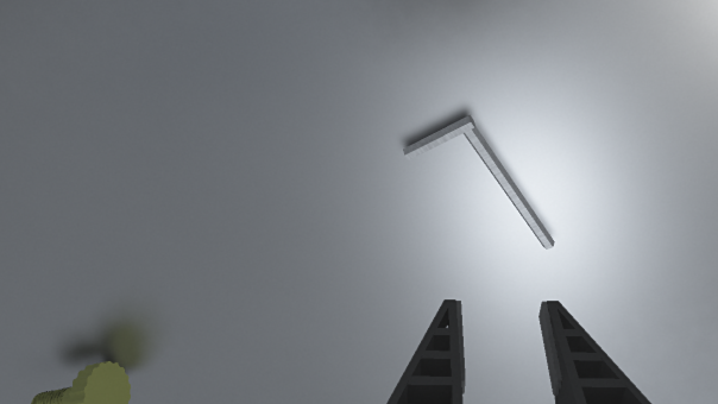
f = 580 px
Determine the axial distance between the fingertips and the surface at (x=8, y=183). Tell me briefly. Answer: 0.070 m along the approach axis.
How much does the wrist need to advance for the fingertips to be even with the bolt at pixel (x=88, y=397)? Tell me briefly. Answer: The bolt at pixel (x=88, y=397): 0.050 m.
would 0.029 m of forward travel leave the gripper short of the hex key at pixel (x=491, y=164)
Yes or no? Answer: yes
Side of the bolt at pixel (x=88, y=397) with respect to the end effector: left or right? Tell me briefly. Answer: Left, judging by the image.
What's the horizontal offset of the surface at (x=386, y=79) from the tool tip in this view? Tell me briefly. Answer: 0.030 m to the left, more or less.
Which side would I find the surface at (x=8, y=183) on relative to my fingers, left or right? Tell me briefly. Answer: The surface at (x=8, y=183)? left.
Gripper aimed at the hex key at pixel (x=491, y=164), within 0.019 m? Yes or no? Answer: yes
